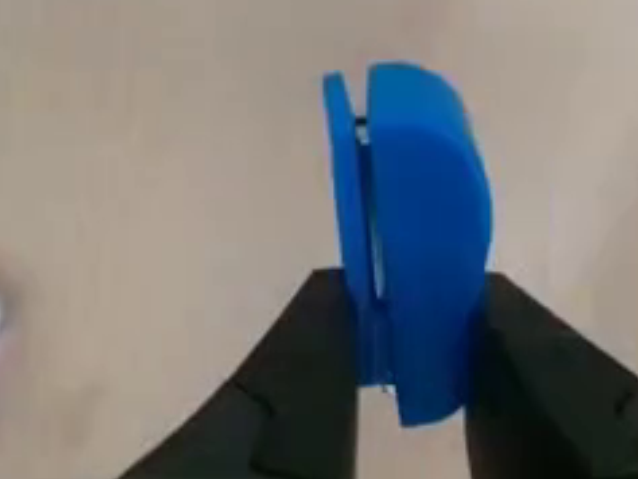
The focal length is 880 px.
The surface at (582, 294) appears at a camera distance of 18.6 centimeters.
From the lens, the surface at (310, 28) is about 16.7 centimeters away.
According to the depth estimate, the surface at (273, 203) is 18.0 centimeters from the camera.
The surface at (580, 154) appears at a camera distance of 17.5 centimeters.
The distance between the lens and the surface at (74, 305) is 18.8 centimeters.
